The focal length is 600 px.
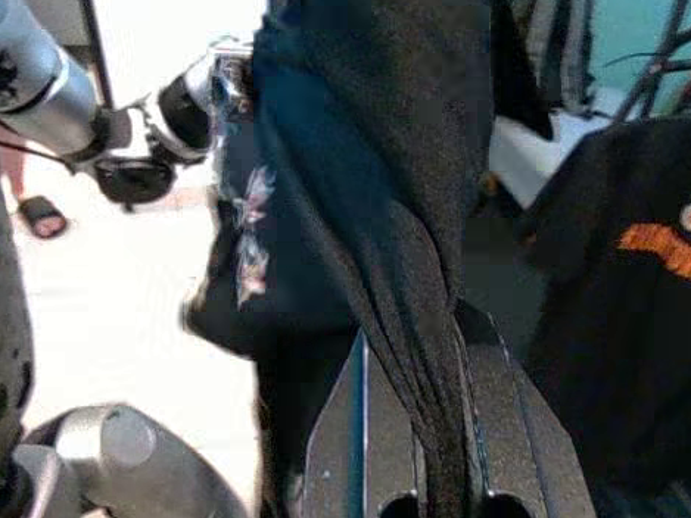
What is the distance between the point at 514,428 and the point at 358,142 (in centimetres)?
5.5

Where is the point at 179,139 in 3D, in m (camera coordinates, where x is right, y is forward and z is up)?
(-0.128, 0.462, 0.093)

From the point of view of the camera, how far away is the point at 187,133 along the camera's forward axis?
0.458 metres

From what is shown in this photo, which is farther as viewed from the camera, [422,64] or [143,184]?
[143,184]

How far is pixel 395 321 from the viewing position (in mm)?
84

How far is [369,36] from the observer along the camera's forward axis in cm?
10.5

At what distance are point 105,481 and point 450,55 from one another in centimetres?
43.3

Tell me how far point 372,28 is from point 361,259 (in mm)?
42

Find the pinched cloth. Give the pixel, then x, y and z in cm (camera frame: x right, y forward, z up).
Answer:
[423, 258], at (1.2, 8.8, 0.0)

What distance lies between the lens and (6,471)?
12.86 inches

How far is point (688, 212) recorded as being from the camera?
2.005 ft

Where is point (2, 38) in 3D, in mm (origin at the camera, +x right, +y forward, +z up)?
(-190, 332, 122)

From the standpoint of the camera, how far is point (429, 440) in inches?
2.94

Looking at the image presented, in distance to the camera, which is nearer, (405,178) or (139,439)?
(405,178)

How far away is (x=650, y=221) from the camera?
0.638 meters

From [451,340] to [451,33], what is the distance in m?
0.056

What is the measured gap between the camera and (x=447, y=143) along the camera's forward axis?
0.321 ft

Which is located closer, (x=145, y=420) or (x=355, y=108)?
(x=355, y=108)
